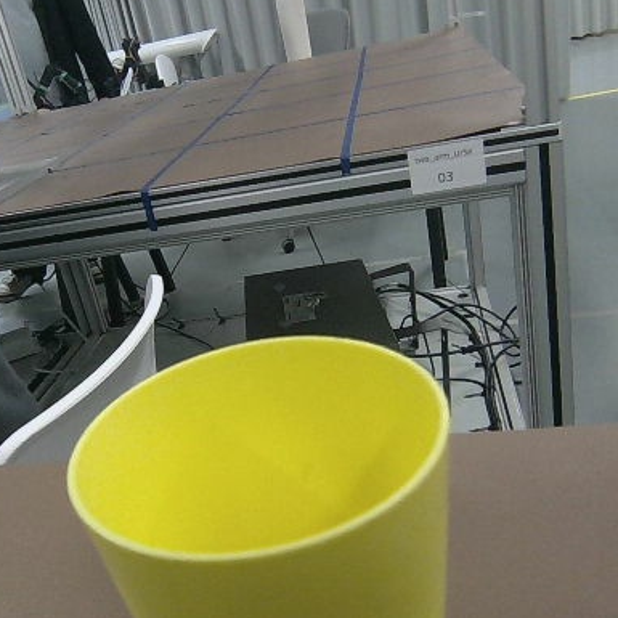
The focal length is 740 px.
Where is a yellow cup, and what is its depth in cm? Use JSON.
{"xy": [260, 496], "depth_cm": 19.4}
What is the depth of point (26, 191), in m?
1.072
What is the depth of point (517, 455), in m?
0.261
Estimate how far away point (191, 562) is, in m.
0.129
